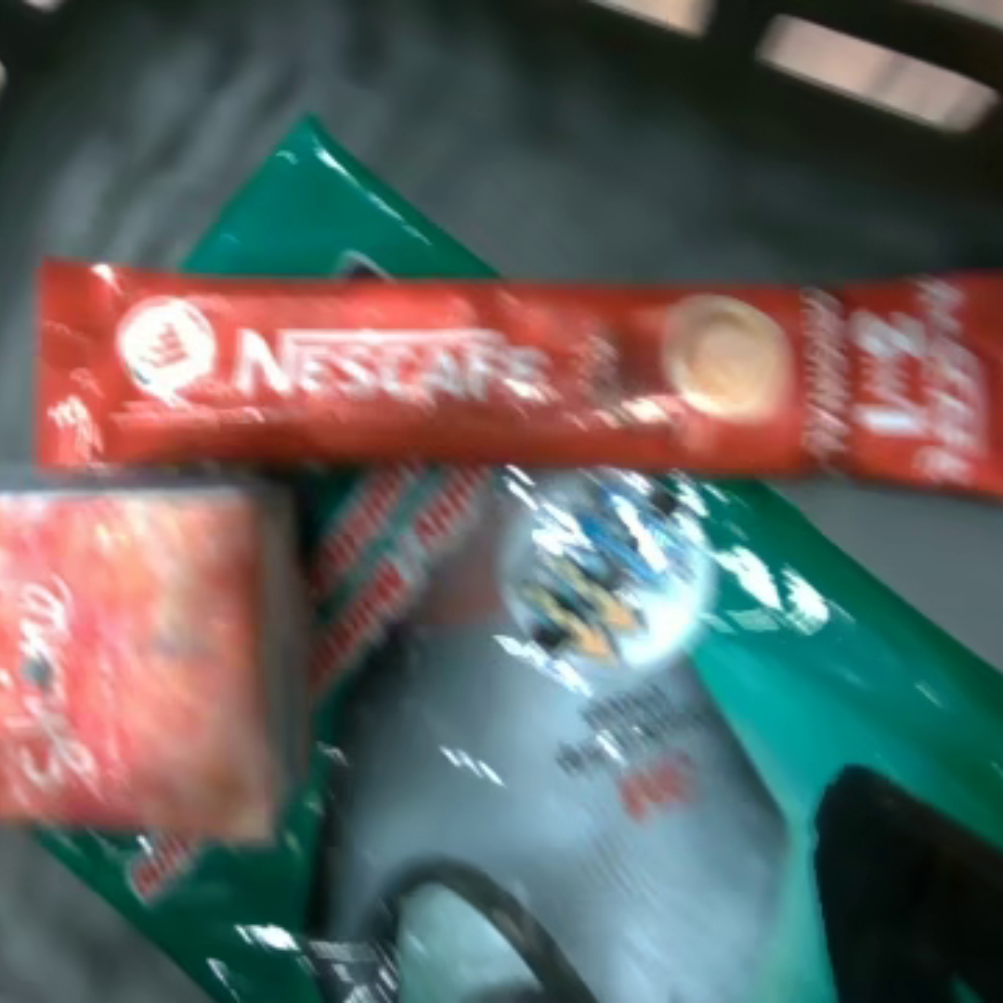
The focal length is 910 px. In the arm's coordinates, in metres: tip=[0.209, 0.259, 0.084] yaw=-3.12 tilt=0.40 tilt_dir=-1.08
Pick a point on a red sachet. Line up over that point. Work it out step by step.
Red sachet: at (884, 380)
Where the gripper would land: (460, 671)
Gap right in the picture ≈ 0.063 m
Gap up in the picture ≈ 0.049 m
Picture right, in the arm's axes = (cos(yaw), sin(yaw)) = (cos(-3.12), sin(-3.12)) = (-1.000, -0.022)
Picture up, in the arm's axes = (-sin(yaw), cos(yaw)) = (0.022, -1.000)
Move = gap right × picture right + gap up × picture up = 0.063 × (-1.000, -0.022) + 0.049 × (0.022, -1.000) = (-0.062, -0.050) m
Goal = tip + move = (0.209, 0.259) + (-0.062, -0.050) = (0.147, 0.209) m
Length of the move = √((-0.062)² + (-0.050)²) = 0.080 m
Already lined up (within 0.02 m)? 0.080 ≥ 0.02, so no
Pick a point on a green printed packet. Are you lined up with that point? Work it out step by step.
Green printed packet: at (848, 686)
Where the gripper would land: (460, 671)
Gap right in the picture ≈ 0.061 m
Gap up in the picture ≈ 0.001 m
Picture right, in the arm's axes = (cos(yaw), sin(yaw)) = (cos(-3.12), sin(-3.12)) = (-1.000, -0.022)
Picture up, in the arm's axes = (-sin(yaw), cos(yaw)) = (0.022, -1.000)
Move = gap right × picture right + gap up × picture up = 0.061 × (-1.000, -0.022) + 0.001 × (0.022, -1.000) = (-0.061, -0.002) m
Goal = tip + move = (0.209, 0.259) + (-0.061, -0.002) = (0.148, 0.257) m
Length of the move = √((-0.061)² + (-0.002)²) = 0.061 m
Lined up (within 0.02 m)? 0.061 ≥ 0.02, so no
